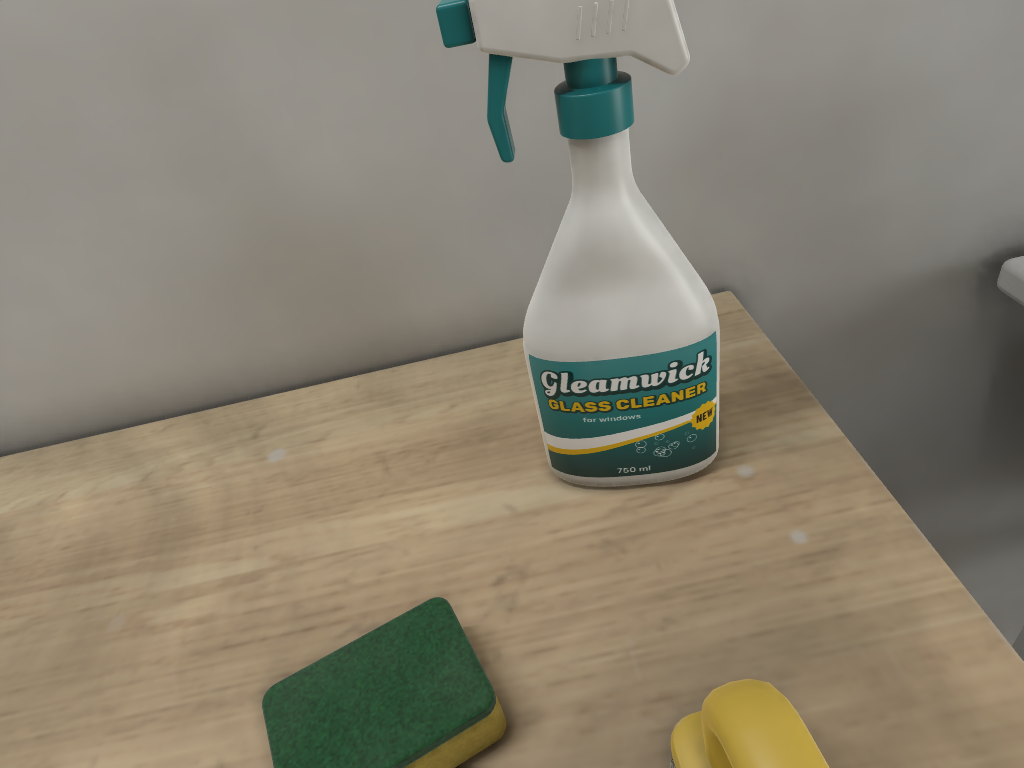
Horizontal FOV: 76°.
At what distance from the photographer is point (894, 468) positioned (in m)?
0.712

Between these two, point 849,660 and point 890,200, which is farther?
point 890,200

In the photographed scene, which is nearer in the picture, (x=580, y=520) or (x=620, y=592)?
(x=620, y=592)

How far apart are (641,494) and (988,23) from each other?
1.303 ft

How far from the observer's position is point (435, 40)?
0.410m

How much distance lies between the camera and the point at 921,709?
10.87 inches

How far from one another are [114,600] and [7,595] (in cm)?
8.4

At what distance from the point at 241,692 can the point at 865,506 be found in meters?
0.345

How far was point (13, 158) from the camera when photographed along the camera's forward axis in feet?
1.380

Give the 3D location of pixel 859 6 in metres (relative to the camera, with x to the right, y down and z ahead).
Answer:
(0.226, -0.245, 0.428)

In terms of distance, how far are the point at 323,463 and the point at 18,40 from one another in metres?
0.310

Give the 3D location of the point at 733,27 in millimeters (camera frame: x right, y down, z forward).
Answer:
(143, -231, 426)

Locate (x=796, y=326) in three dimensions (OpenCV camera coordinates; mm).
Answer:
(250, -51, 579)

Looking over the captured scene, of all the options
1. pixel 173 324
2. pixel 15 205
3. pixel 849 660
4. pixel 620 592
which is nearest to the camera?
pixel 849 660

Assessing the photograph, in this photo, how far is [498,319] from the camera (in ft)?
1.763

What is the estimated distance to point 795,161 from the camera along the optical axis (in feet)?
1.597

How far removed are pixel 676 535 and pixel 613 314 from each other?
0.132 m

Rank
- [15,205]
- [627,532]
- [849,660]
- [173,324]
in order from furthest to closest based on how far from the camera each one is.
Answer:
[173,324] → [15,205] → [627,532] → [849,660]

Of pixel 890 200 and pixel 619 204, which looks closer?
pixel 619 204

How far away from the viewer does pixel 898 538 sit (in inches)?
13.36

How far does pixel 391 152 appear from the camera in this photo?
0.447 meters

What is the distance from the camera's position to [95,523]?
18.31 inches

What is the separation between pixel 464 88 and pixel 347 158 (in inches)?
3.59
